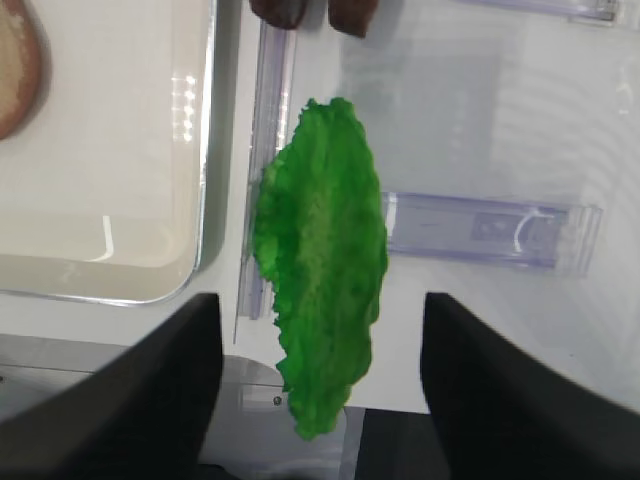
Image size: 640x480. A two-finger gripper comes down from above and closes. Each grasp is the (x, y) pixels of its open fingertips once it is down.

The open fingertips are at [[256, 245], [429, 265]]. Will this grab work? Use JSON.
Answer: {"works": true}

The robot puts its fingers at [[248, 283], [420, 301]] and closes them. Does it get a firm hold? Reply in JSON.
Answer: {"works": true}

